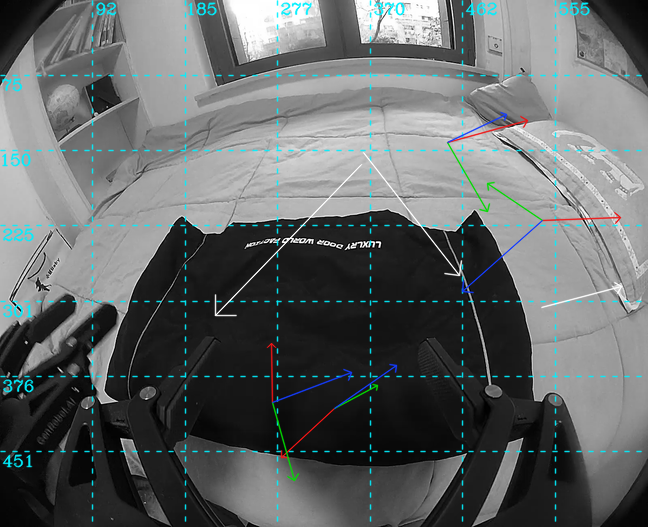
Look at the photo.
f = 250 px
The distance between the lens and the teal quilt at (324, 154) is 24 in.
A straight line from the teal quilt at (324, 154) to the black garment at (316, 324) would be 21 in long.
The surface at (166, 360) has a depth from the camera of 9 in.
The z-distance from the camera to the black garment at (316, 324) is 9 in.
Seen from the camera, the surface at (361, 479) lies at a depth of 7 in.
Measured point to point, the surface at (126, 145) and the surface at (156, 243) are 41 in apart.
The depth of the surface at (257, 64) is 32 in.
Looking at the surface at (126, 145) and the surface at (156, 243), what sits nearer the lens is the surface at (156, 243).
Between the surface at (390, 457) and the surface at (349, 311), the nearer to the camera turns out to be the surface at (390, 457).
